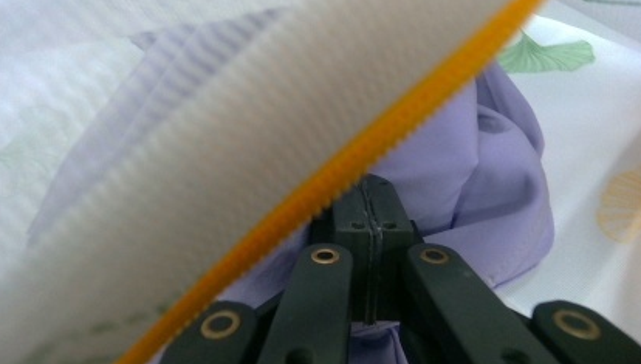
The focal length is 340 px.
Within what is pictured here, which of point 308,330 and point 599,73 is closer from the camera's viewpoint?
point 308,330

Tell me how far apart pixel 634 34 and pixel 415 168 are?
0.551 feet

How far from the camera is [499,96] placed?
0.441 feet

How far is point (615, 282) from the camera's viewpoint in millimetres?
97

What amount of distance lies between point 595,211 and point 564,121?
4.4cm

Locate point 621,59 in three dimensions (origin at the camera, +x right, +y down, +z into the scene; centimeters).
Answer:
(14.7, -6.0, 16.1)

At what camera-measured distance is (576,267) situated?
0.293 ft

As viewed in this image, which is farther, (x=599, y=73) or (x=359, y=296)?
(x=599, y=73)

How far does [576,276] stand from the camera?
0.282ft

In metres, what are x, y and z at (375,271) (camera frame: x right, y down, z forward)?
(0.013, 0.021, 0.080)

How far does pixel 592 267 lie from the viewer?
0.329 feet

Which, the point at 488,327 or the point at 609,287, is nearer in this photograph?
the point at 488,327

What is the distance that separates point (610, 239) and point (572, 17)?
140 mm

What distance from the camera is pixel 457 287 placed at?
0.063 meters

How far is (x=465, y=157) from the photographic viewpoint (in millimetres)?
101

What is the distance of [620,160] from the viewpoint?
0.127 metres

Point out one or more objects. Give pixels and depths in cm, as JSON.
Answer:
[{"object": "purple cloth", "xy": [474, 175], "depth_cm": 10.2}]
